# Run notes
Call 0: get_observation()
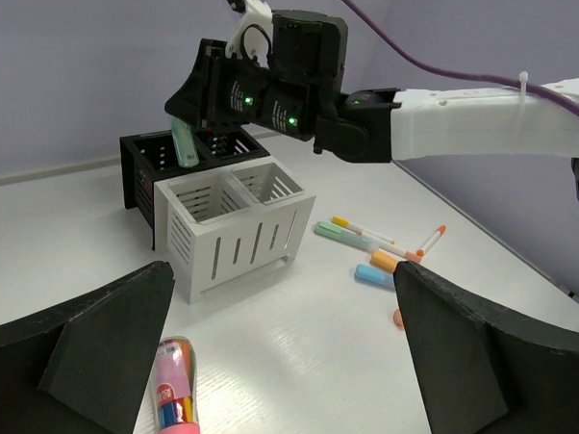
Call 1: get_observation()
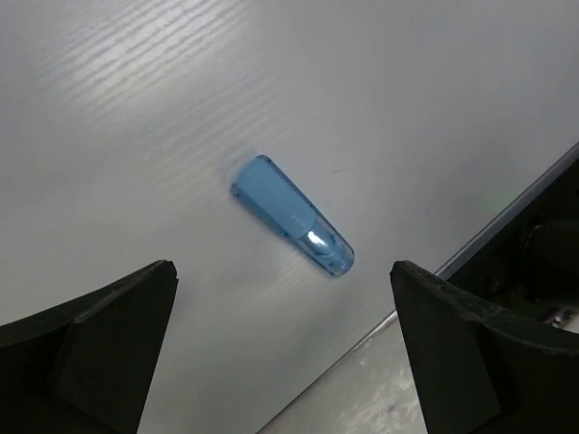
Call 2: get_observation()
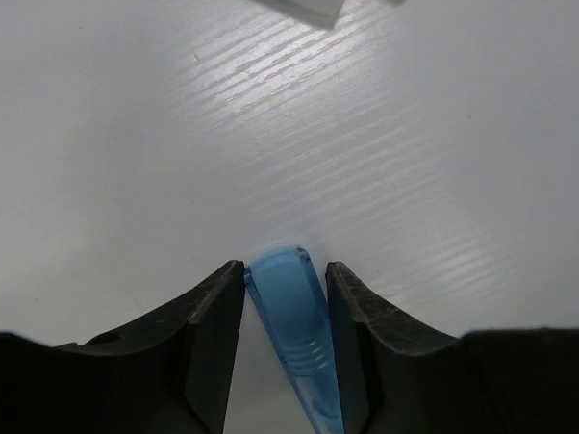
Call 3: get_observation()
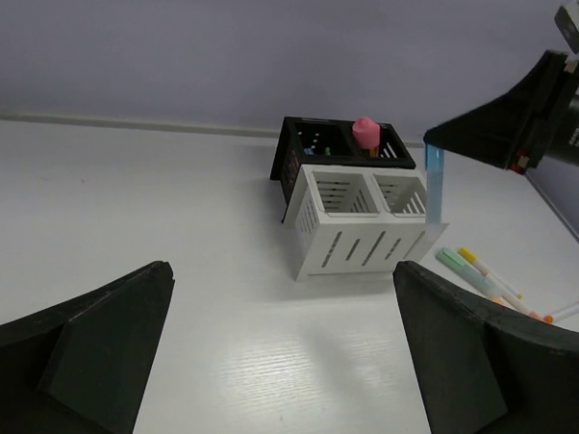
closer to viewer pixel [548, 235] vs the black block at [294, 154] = the black block at [294, 154]
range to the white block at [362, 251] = 50.9cm
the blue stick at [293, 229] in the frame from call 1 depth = 21.4cm
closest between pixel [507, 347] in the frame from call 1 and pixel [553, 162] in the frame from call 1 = pixel [507, 347] in the frame from call 1
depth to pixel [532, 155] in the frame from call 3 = 31.7cm
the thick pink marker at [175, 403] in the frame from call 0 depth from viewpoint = 36.8cm
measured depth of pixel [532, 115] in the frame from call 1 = 27.2cm
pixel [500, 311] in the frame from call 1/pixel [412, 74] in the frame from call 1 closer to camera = pixel [500, 311] in the frame from call 1
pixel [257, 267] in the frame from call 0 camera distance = 54.9cm
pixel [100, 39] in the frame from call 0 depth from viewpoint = 58.5cm
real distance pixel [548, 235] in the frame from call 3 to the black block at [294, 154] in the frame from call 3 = 56.0cm
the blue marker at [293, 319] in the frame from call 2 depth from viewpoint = 14.5cm
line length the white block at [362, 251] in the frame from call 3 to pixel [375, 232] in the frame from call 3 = 4.3cm
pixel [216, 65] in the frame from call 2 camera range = 14.7cm
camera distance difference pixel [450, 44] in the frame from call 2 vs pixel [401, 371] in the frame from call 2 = 10.1cm
